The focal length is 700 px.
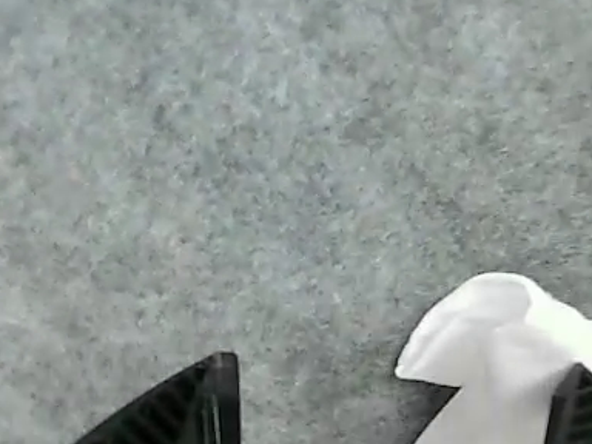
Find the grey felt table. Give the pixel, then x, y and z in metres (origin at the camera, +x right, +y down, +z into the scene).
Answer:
(94, 119), at (-0.040, -0.020, 0.139)

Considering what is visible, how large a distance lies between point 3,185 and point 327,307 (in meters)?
0.07

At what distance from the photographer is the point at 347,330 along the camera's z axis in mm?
154

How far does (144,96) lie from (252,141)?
0.02 m

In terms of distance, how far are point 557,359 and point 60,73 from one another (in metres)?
0.11

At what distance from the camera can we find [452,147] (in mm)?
147

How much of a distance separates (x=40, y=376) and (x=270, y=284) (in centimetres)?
5.4

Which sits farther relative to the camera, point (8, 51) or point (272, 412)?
point (272, 412)

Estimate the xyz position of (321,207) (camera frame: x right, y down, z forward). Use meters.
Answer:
(0.005, -0.003, 0.147)

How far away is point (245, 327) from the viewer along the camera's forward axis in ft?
0.50

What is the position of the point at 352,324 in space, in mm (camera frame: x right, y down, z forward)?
(12, 22, 153)

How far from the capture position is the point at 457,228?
151 mm

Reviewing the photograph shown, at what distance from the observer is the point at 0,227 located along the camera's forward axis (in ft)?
0.46

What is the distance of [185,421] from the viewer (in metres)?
0.10

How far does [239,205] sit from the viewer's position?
0.14m

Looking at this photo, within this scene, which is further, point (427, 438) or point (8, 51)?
point (427, 438)

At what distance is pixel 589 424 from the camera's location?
0.11 m
